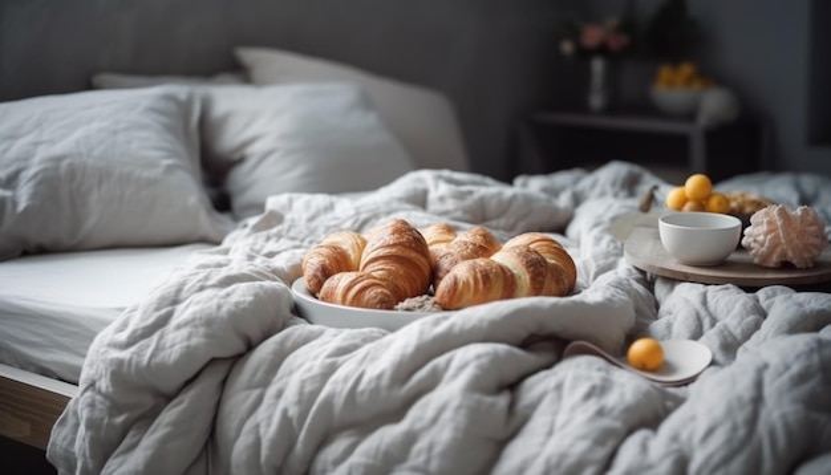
the croissant at x=510, y=273 distance from lens: 5.4 ft.
front-most of the plate of croissants at x=425, y=272, the white pillow at x=385, y=96: The plate of croissants.
measured depth of the small white saucer: 5.1 ft.
depth excess of the spot at pixel x=39, y=157 over the spot at pixel x=323, y=401: 2.1 ft.
the white plate at x=348, y=312 to the plate of croissants at x=425, y=272 straight line: 0.3 ft.
depth at the white plate at x=348, y=312: 5.4 ft.
